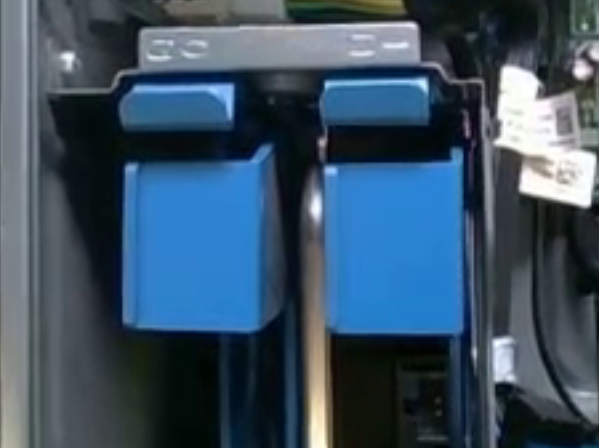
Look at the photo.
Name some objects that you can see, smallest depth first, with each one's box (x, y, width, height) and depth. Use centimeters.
- blue drive bracket: [117, 83, 120, 50], 16.2 cm
- blue drive bracket: [319, 75, 147, 261], 16.3 cm
- blue drive bracket: [122, 147, 163, 186], 16.5 cm

